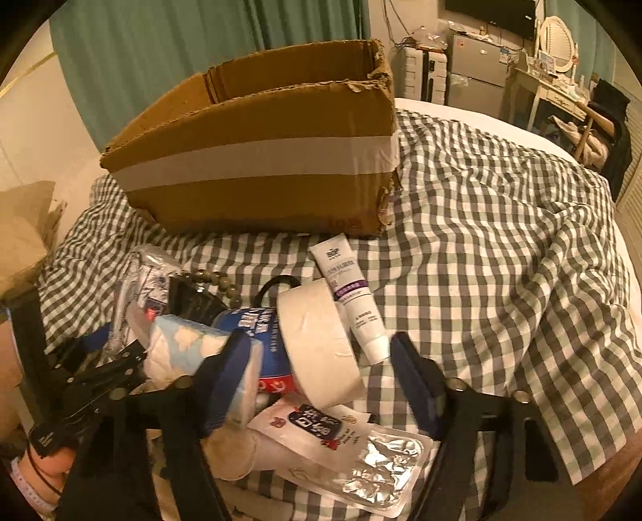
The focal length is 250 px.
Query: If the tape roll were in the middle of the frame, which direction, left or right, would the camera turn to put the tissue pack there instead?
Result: left
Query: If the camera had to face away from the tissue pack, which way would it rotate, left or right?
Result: right
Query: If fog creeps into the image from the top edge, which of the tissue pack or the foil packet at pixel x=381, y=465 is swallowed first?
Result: the tissue pack
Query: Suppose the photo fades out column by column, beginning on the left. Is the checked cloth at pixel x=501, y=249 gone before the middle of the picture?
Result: no
